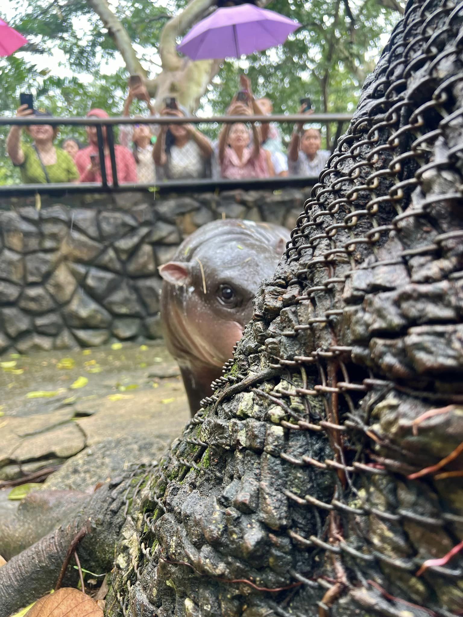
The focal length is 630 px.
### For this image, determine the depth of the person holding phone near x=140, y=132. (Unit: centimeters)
Looks like 472.6cm.

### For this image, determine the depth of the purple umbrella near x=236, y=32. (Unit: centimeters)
Looks like 499.9cm.

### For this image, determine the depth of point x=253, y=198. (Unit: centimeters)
Looks like 471.0cm.

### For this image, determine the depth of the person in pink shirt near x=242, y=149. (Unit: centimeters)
Looks like 475.9cm.

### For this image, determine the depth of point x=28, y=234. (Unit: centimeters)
Looks like 439.9cm.

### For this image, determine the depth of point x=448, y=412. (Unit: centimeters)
Looks like 165.8cm.

